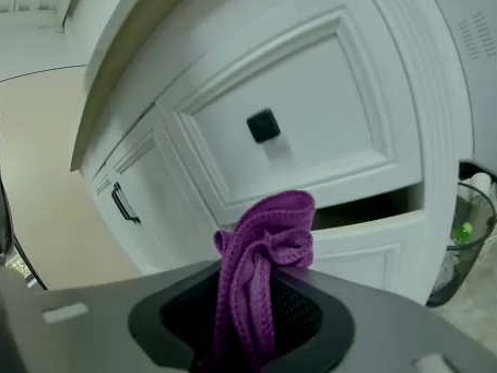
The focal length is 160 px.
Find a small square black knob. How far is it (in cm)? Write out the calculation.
Position in the image: (262, 124)
Opposite edges: (257, 113), (269, 138)
Size in the image = sqrt((269 - 257)^2 + (138 - 113)^2) = 28 px
Actual size: about 3.0 cm
Depth = focal length * actual size / size in the image = 160 * 3.0 / 28 = 17.1 cm
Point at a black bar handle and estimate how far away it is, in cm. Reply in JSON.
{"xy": [116, 188], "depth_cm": 38.8}
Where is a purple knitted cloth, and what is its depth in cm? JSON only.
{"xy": [271, 235], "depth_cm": 9.7}
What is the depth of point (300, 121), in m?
0.167
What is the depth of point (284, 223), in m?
0.099
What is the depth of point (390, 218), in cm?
17.0
